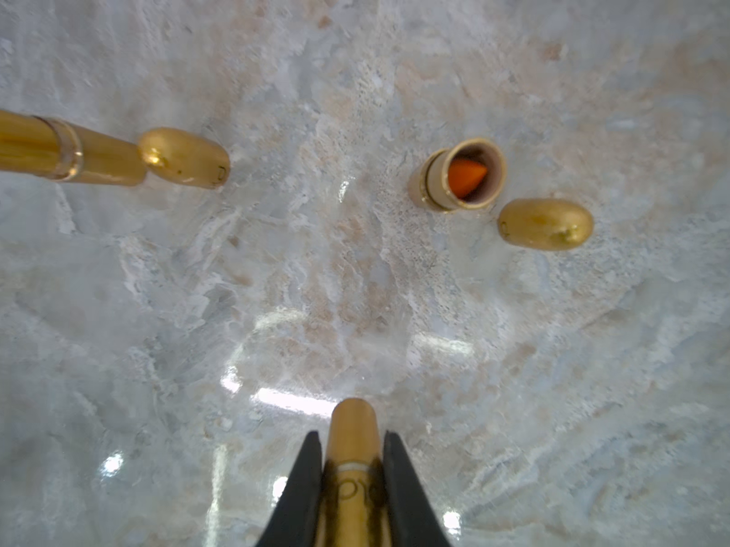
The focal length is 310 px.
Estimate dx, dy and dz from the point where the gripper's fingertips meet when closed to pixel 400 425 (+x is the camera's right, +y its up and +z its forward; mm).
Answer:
(20, -23, 65)

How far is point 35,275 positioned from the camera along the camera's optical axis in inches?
5.64

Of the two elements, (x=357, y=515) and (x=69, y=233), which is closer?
(x=357, y=515)

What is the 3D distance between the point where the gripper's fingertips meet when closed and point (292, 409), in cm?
7.4

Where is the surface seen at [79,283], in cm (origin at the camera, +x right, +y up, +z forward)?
(-13.8, -0.5, 14.5)

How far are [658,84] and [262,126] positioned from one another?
170mm

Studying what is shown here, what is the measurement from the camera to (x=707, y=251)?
0.476 feet

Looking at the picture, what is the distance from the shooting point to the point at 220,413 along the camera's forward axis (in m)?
0.158

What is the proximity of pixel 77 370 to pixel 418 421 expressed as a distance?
0.578 feet

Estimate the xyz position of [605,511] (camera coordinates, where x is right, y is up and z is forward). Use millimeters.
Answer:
(131, -122, 170)

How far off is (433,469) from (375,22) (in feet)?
0.659

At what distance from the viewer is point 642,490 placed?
16.8cm

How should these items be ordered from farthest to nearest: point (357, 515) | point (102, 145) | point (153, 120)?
point (153, 120) > point (102, 145) > point (357, 515)

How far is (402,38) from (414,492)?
0.149m

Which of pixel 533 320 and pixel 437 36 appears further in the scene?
pixel 533 320

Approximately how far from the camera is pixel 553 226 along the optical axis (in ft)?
0.356

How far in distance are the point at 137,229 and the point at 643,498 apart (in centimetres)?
29.1

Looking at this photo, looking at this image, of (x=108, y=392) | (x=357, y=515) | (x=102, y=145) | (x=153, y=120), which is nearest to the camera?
(x=357, y=515)

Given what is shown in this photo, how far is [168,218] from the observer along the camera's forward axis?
140 mm

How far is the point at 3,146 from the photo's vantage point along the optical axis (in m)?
0.083

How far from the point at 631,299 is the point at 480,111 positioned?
0.360ft

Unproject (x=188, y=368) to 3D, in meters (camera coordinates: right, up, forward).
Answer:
(-0.090, -0.045, 0.153)

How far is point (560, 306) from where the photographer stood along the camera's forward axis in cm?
14.9

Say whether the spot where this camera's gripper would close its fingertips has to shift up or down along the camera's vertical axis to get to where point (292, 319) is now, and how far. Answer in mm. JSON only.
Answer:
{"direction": "up", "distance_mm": 30}

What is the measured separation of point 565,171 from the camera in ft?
0.453

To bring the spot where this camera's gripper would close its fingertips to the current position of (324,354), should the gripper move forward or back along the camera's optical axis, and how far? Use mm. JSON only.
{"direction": "forward", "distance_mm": 57}

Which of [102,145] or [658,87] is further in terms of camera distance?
[658,87]
